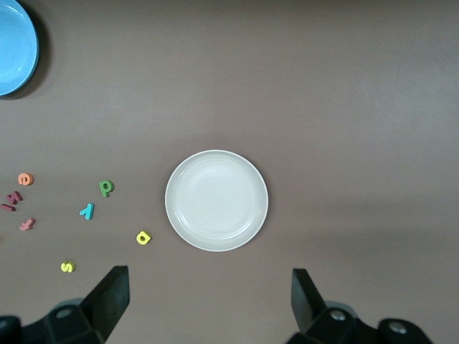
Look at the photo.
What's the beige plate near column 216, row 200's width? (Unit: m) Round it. About 0.20 m, judging by the image.
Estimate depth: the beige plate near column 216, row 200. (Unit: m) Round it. Maybe 0.55 m.
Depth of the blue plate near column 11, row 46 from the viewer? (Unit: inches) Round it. The depth is 22 in.
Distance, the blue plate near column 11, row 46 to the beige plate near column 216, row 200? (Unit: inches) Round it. Straight line: 20 in.
